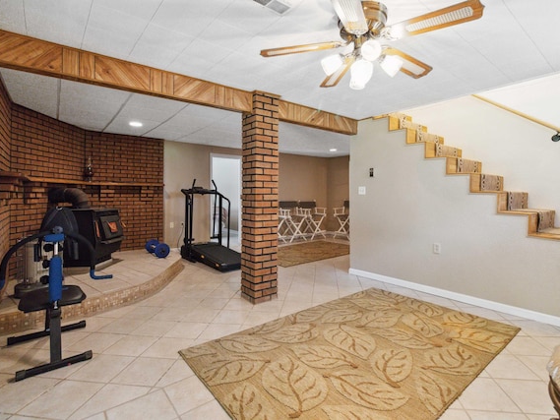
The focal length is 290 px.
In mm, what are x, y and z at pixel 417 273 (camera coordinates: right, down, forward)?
(1664, 772, 3406)

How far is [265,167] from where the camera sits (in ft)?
9.78

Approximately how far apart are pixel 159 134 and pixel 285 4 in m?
4.06

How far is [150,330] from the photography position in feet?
7.91

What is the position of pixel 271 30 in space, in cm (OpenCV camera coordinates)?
(-5, -113, 181)

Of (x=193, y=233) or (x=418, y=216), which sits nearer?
(x=418, y=216)

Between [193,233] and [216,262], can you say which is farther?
[193,233]

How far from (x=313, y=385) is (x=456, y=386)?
839 millimetres

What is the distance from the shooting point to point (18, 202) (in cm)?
340

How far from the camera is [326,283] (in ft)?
12.0

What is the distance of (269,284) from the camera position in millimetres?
3043

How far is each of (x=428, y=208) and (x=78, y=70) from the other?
3.55 metres

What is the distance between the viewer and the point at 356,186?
4.08 m

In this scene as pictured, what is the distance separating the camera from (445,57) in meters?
2.11

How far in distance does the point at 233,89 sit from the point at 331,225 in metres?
5.74

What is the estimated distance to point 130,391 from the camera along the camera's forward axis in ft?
5.48

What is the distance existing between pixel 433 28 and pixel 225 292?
118 inches

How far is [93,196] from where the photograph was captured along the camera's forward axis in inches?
190

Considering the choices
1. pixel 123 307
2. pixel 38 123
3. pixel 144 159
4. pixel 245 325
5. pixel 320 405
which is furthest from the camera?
pixel 144 159

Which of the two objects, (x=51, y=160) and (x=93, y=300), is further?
(x=51, y=160)

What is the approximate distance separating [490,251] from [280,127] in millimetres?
3117

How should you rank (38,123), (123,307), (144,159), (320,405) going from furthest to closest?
1. (144,159)
2. (38,123)
3. (123,307)
4. (320,405)

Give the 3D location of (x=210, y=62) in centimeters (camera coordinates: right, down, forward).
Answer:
(-55, -117, 231)
